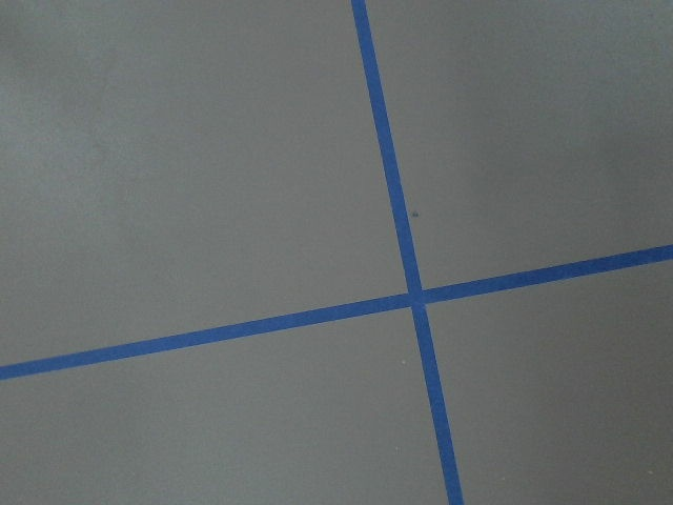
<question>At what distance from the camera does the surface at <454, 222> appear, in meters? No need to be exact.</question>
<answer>It's about 0.35 m away.</answer>
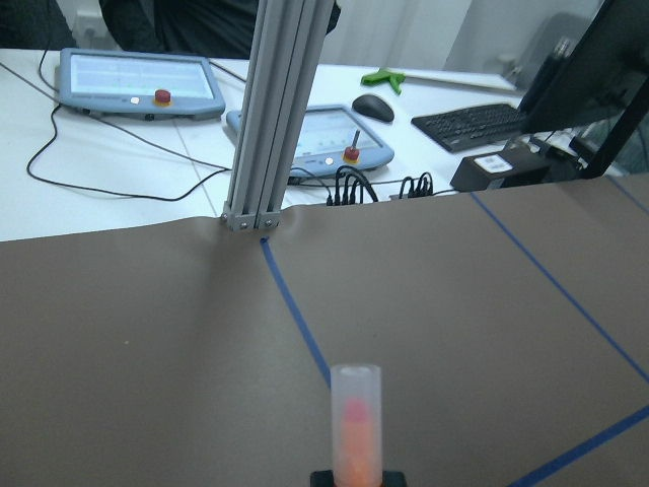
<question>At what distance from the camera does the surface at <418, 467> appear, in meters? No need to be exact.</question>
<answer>It's about 0.42 m away.</answer>
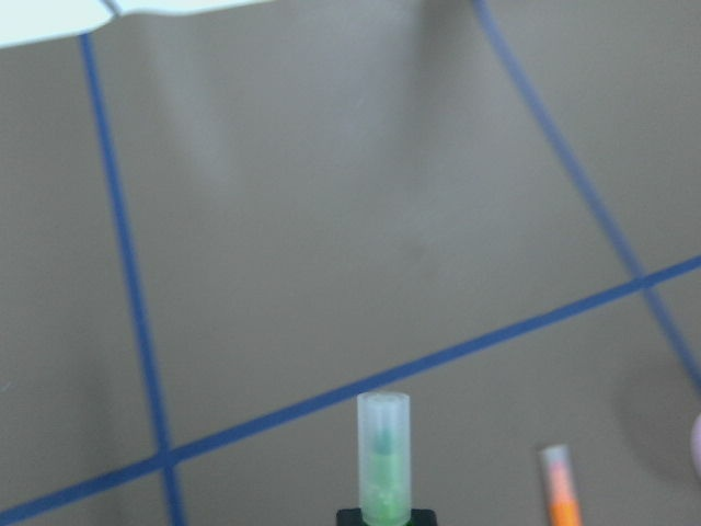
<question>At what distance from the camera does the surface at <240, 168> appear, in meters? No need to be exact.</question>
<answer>It's about 0.44 m away.</answer>
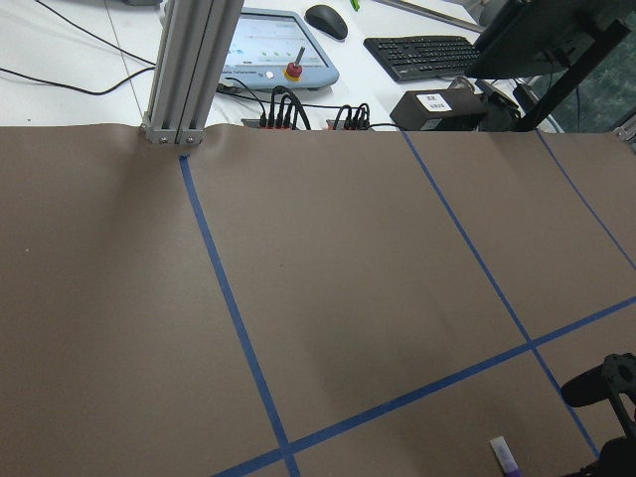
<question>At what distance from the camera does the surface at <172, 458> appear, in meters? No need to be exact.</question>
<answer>It's about 0.38 m away.</answer>
